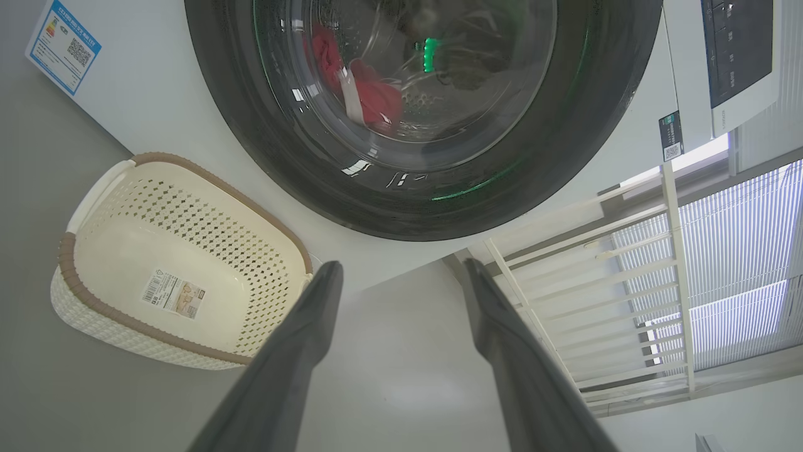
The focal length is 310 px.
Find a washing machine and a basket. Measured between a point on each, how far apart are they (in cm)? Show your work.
Washing machine: pixel (411, 121), depth ≈ 48.9 cm
Basket: pixel (182, 277), depth ≈ 48.5 cm
Gap in the image plane ≈ 44.6 cm
Depth gap = 48.9 − 48.5 = 0.4 cm
Straight-line distance = √(gap in the image plane² + depth gap²) = √(44.6² + 0.4²) = 44.6 cm
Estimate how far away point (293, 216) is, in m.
0.512
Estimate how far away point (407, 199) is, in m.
0.427
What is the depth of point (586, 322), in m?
1.992
